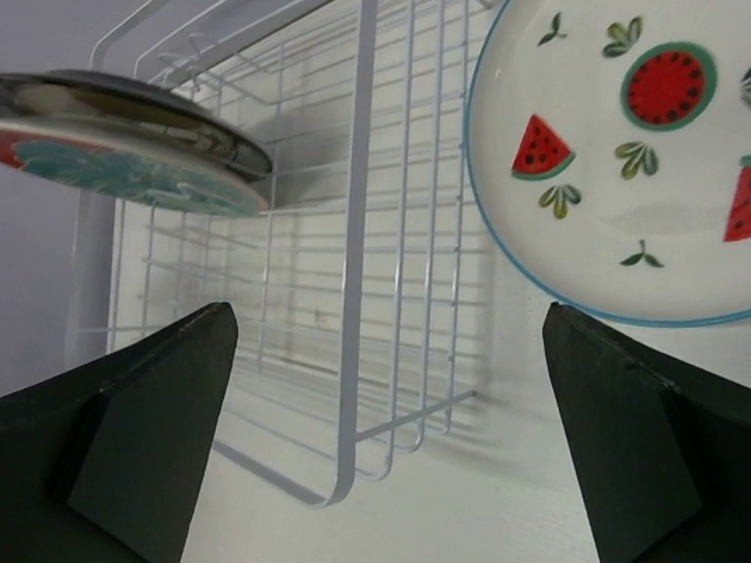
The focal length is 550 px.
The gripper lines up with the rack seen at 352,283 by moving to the left.
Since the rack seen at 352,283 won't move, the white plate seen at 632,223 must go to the left in the image to meet it.
